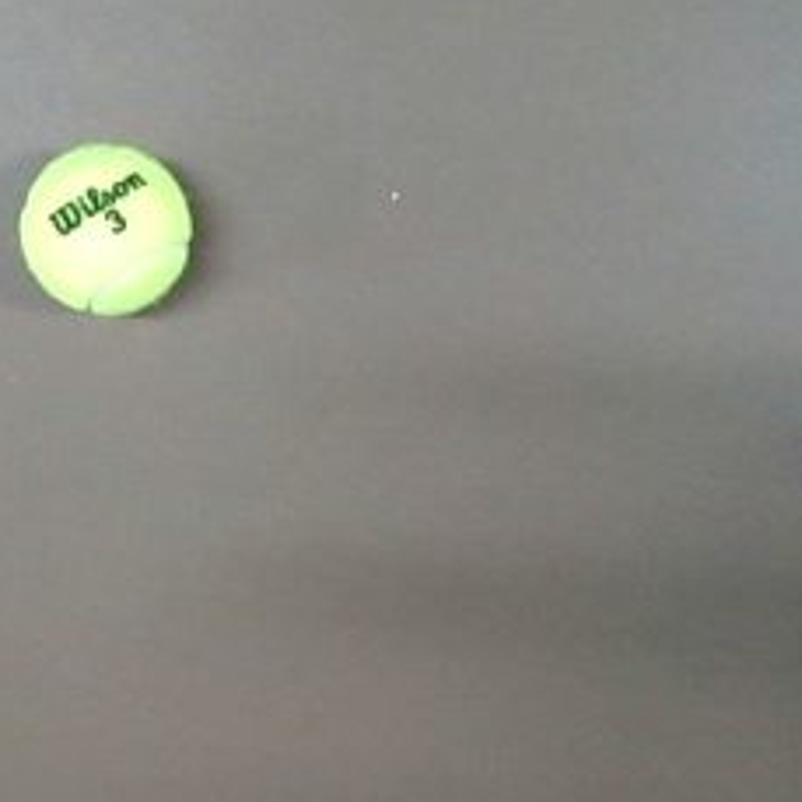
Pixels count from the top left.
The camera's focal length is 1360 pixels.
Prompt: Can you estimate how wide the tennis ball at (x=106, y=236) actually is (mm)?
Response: 69 mm

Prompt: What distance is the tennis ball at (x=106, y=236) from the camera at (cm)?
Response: 52.3 cm

